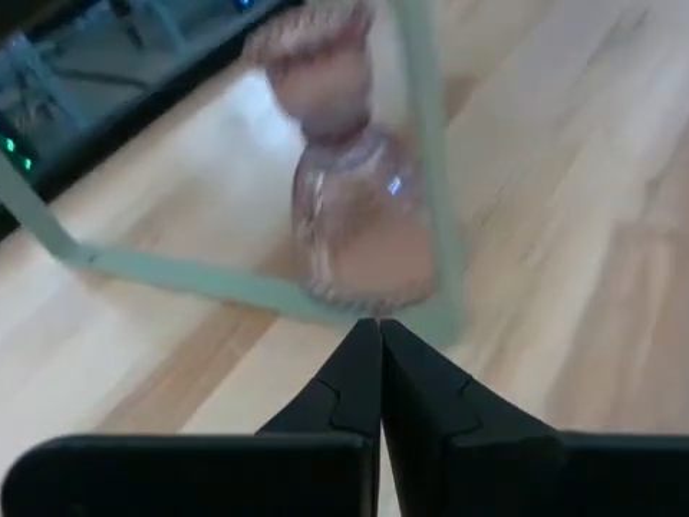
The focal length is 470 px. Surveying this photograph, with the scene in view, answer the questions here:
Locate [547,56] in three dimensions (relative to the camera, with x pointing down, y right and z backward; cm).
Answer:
(-11.6, 11.6, -26.8)

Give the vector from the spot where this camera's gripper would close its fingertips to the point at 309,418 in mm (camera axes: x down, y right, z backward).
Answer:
(1, -13, 48)

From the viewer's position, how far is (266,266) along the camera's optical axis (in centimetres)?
22.1

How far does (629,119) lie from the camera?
213 millimetres

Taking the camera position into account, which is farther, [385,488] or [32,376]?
[32,376]

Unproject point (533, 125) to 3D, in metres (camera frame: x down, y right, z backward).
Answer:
(-0.066, 0.093, -0.231)

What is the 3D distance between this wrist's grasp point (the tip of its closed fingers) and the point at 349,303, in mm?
78

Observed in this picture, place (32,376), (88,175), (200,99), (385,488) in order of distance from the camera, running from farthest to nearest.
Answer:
1. (200,99)
2. (88,175)
3. (32,376)
4. (385,488)

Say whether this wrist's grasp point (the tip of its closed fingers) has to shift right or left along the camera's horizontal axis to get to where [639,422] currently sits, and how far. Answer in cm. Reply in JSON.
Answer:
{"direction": "right", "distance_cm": 7.5}

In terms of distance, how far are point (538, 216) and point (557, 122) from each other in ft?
0.213

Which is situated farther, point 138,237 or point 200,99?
point 200,99

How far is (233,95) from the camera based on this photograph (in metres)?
0.368

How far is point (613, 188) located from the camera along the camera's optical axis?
0.190 m

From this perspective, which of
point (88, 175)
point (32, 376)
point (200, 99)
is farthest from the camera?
point (200, 99)

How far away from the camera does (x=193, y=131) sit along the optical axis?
1.134 feet

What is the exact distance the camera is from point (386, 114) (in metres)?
0.277

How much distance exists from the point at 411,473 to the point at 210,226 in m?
0.208

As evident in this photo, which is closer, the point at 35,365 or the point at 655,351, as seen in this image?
the point at 655,351

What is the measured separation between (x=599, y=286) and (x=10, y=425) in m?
0.251

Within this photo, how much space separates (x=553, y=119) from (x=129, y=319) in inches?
9.02

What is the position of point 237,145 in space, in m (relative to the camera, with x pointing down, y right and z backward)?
(-0.075, -0.072, -0.310)

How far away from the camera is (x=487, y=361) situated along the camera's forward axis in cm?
15.6

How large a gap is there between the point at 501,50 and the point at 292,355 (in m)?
0.229

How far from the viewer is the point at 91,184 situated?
0.340 meters

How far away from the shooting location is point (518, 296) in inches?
6.67

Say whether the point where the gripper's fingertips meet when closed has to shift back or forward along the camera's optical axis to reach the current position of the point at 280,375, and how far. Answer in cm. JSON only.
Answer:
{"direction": "forward", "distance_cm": 6.8}

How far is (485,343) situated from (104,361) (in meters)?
0.169
